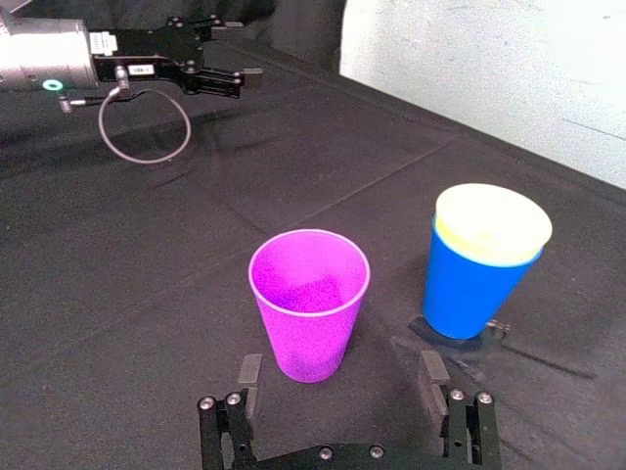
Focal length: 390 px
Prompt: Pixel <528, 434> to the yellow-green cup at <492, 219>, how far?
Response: 12.8 centimeters

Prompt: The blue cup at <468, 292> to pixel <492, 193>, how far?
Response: 6.5 centimeters

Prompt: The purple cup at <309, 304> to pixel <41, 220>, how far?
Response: 27.8 centimeters

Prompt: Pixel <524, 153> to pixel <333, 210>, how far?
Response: 27.1 centimeters

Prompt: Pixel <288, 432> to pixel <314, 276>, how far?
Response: 9.4 centimeters

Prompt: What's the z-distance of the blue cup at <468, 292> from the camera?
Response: 23.1 centimeters

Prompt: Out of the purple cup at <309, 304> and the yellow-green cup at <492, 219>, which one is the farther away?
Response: The purple cup

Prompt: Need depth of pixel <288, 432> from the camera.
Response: 22.2 centimeters

